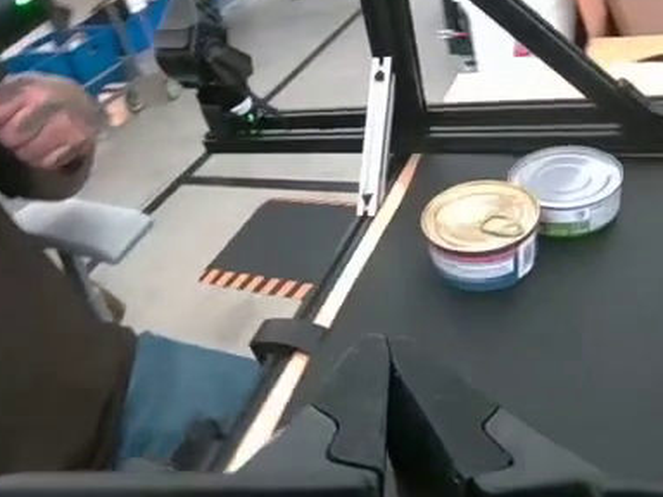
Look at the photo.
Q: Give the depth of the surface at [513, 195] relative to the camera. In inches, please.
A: Approximately 16.6in
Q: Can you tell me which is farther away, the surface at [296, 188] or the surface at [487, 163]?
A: The surface at [296, 188]
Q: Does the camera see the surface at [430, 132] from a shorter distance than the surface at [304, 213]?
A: Yes
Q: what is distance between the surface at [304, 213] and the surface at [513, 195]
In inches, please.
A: Approximately 65.5in
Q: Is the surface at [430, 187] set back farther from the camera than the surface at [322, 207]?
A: No
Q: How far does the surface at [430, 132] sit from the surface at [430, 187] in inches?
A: Approximately 3.0in
